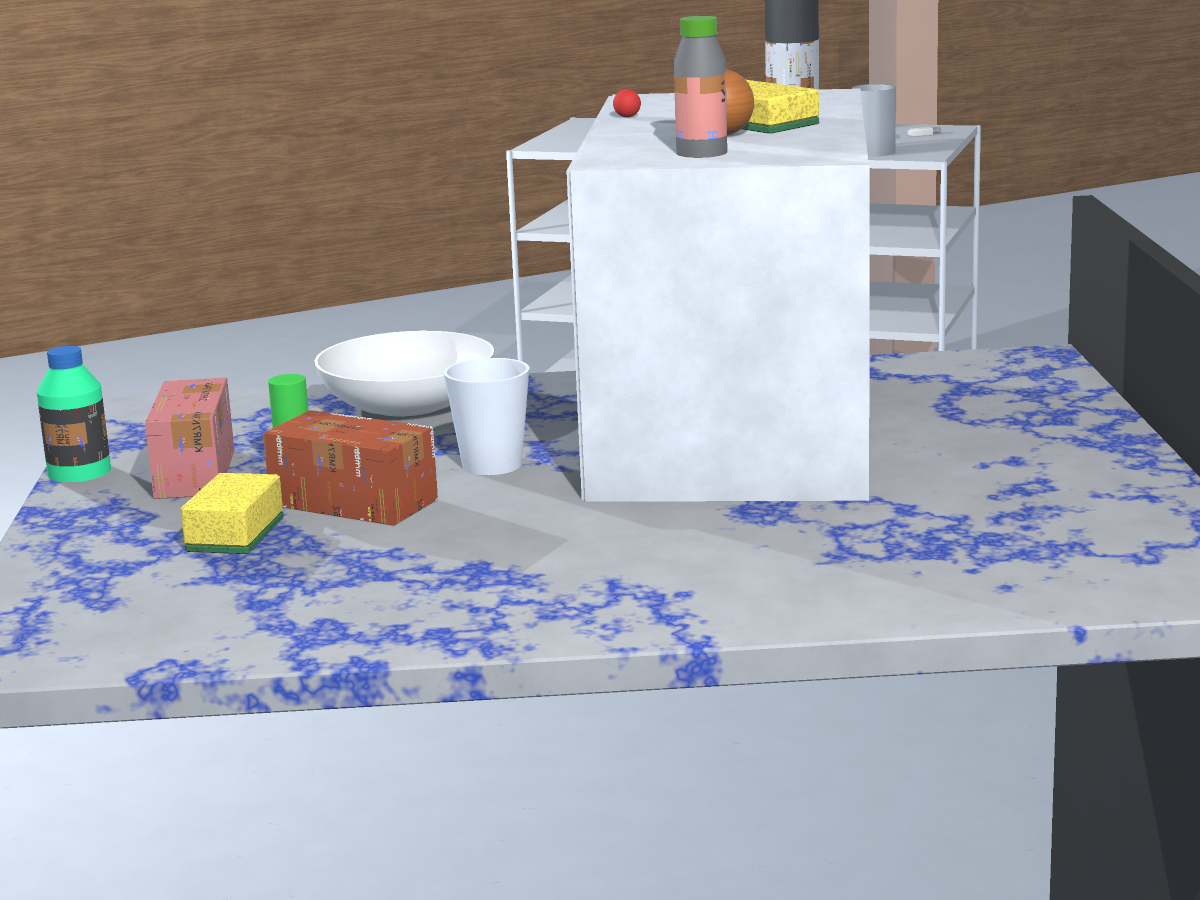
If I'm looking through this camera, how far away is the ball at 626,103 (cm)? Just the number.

190

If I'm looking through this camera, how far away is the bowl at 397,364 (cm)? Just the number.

212

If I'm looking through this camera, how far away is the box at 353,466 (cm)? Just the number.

175

